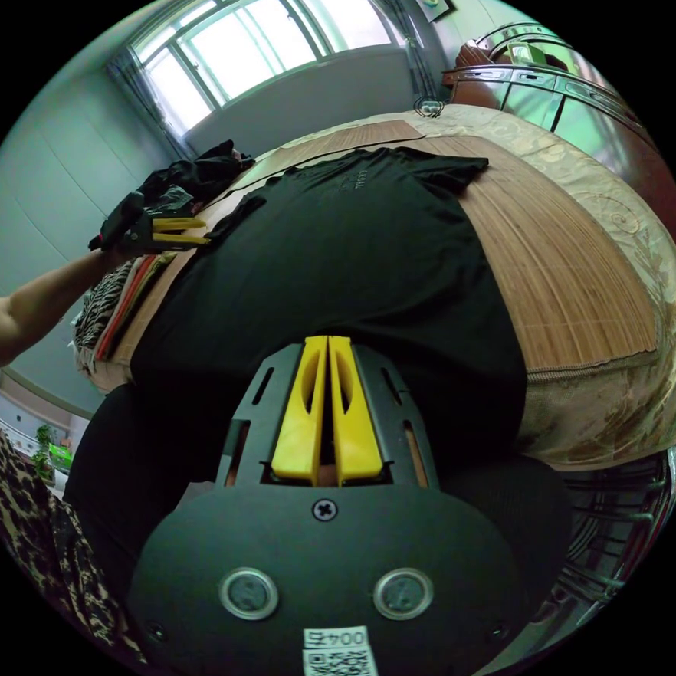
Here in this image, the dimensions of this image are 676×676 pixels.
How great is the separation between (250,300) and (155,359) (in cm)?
21.9

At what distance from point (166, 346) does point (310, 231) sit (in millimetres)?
312

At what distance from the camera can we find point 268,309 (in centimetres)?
24.7

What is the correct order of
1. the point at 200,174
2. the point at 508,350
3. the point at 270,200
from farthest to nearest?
the point at 200,174
the point at 270,200
the point at 508,350

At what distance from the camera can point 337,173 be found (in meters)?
0.46

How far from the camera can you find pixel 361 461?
61mm

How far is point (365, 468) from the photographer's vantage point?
59mm

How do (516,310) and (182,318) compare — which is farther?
(182,318)

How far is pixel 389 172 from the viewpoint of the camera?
1.238 feet

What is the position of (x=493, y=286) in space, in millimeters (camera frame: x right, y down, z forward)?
(147, -50, 167)

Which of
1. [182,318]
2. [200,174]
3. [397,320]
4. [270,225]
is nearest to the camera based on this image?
[397,320]

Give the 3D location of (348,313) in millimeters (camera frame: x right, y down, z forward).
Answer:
(10, -23, 204)

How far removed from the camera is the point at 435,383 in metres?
0.15

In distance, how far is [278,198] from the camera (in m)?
0.47

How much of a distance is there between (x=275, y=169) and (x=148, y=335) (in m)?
0.82

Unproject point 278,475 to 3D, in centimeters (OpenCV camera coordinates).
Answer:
(-1.8, 4.3, 5.6)

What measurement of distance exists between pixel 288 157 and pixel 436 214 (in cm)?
96.0

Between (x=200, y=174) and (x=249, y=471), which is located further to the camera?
(x=200, y=174)

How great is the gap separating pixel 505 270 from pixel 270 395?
247mm

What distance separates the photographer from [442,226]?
0.23 meters

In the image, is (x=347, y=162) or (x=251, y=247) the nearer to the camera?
(x=251, y=247)

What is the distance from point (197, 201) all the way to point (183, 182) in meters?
0.15

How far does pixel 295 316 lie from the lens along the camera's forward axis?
0.23 metres
